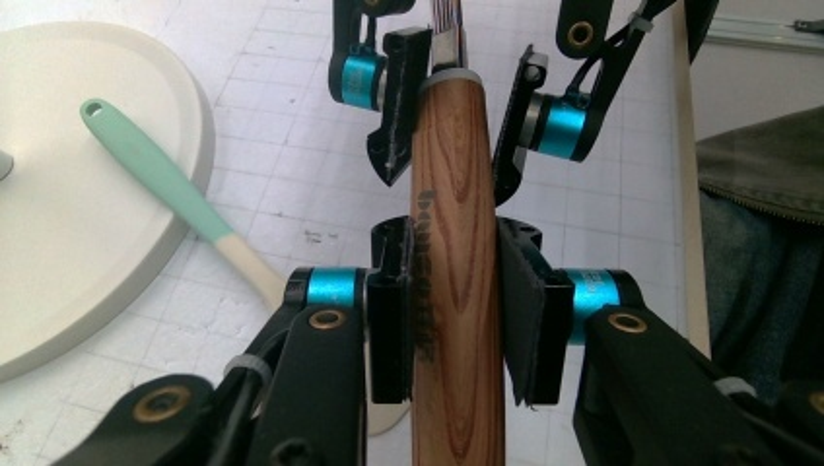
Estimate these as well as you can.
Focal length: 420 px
Which piece, left or right, would the wooden handle seen at (459, 366) land in if the picture were sliced top to bottom at a point between the wooden handle seen at (459, 366) and the mint-green handle seen at (125, 140)?

Right.

If the image were mirrored left to right before planning, on which side, right or left, would the mint-green handle seen at (125, 140) appear?

Right.

